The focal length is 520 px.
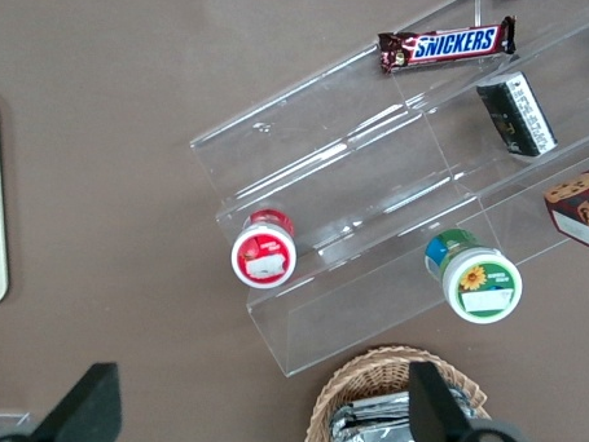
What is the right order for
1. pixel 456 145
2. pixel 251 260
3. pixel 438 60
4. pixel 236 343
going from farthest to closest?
pixel 236 343, pixel 456 145, pixel 438 60, pixel 251 260

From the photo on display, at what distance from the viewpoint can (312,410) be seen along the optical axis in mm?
623

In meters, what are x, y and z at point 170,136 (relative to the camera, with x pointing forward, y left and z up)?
(0.560, 0.136, 0.093)

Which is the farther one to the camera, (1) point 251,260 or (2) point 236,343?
(2) point 236,343

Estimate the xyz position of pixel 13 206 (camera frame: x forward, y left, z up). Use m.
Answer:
(0.581, 0.313, 0.017)

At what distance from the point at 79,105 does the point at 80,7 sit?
0.10m

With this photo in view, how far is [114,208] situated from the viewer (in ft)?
1.90

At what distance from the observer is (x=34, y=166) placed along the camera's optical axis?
1.872 ft

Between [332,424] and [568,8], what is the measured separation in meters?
0.51

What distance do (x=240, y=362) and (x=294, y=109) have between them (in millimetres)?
304

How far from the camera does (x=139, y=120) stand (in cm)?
55.6

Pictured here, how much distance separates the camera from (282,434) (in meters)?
0.64

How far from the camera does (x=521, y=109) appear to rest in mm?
424

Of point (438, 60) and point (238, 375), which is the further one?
point (238, 375)

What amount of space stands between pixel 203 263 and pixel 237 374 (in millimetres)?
141

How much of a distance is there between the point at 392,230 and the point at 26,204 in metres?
0.41

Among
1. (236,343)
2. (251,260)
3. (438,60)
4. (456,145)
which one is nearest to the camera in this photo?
(251,260)

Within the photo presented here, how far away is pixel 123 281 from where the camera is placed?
23.60 inches

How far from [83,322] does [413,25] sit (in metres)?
0.50

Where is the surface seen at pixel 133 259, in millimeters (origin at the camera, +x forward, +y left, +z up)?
(593, 183, -43)

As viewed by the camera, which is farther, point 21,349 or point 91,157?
point 21,349

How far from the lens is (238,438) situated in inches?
25.25

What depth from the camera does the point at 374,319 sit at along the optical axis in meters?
0.50
